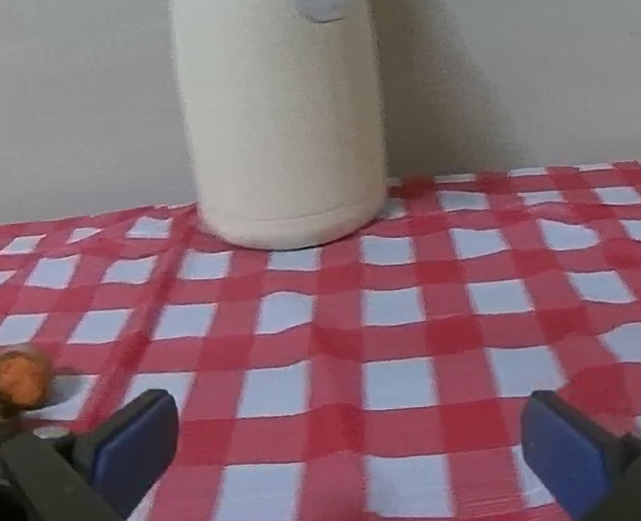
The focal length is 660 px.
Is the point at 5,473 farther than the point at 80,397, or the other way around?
the point at 80,397

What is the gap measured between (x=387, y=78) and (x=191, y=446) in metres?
0.331

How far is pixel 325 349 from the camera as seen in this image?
0.311 metres

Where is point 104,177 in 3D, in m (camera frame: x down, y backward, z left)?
(-0.069, -0.541, 0.184)

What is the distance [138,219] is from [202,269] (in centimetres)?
10.4

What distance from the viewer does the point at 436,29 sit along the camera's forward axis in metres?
0.473

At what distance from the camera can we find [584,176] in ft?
1.530

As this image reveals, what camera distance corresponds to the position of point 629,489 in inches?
2.88

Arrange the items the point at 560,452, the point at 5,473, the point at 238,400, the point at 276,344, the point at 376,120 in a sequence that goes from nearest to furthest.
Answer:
the point at 5,473 < the point at 560,452 < the point at 238,400 < the point at 276,344 < the point at 376,120

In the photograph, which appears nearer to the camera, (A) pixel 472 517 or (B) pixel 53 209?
(A) pixel 472 517

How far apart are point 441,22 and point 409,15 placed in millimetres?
25

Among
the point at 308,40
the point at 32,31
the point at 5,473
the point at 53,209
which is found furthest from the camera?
the point at 53,209

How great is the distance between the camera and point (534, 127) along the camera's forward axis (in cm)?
50.1

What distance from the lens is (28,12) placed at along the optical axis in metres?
0.481

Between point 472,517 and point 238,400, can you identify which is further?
point 238,400

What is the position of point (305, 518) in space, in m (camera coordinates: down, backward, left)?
(0.090, -0.219, 0.006)

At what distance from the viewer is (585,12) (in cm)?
45.9

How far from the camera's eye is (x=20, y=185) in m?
0.548

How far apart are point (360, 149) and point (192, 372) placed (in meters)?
0.176

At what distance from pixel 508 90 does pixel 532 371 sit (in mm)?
285

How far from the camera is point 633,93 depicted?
483 mm

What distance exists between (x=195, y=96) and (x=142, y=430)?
1.002 ft

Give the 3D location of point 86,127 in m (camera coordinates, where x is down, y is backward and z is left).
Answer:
(-0.109, -0.522, 0.195)
